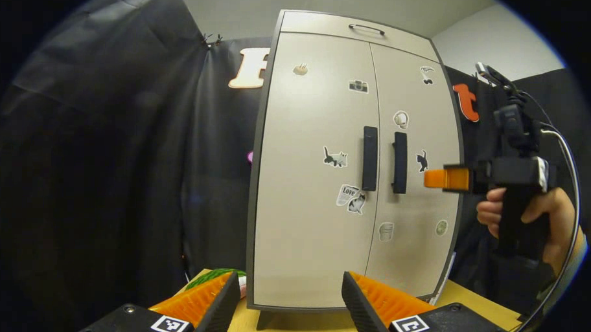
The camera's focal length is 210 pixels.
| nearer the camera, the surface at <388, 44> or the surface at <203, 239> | The surface at <388, 44>. |
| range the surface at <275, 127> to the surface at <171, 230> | 65.8 centimeters. |
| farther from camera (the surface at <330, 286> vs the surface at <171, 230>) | The surface at <171, 230>. |
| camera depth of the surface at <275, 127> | 41.7 centimeters. |
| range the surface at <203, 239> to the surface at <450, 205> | 91.0 centimeters. |
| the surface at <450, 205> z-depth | 40.5 centimeters. |
